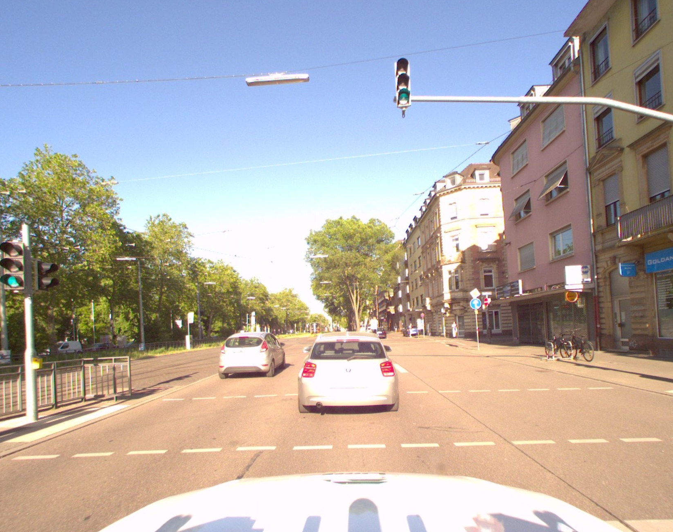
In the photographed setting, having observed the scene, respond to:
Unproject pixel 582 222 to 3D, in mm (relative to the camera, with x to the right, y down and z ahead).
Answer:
(11462, -1920, 18663)

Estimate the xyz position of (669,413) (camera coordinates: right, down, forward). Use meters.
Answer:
(5.38, 2.34, 5.99)

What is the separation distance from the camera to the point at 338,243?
57.3 meters

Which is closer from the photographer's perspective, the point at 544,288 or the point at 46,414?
the point at 46,414

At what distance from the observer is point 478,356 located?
58.9 feet

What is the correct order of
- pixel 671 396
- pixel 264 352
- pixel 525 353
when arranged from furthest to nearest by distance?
pixel 525 353
pixel 264 352
pixel 671 396

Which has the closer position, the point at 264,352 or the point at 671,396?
the point at 671,396

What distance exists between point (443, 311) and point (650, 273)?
28.2 meters

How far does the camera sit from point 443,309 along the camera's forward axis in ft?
139

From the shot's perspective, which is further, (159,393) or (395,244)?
(395,244)

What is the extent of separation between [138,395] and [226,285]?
225ft

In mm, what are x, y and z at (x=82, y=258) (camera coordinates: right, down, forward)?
(-21653, -458, 35005)

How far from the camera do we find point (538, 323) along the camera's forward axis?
22851mm

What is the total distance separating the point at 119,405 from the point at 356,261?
47500mm

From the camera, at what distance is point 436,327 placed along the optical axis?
48.6 m

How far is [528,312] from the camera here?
25.4 metres

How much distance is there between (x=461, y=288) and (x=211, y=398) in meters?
35.4

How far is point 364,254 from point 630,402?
59.2 m

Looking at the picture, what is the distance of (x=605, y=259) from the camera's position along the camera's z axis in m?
16.9

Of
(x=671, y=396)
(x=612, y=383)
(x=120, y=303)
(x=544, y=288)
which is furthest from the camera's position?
(x=120, y=303)

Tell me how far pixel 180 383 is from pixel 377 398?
752 centimetres

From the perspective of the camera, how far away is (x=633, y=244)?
14.8 metres

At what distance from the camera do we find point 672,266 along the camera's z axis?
1338 centimetres
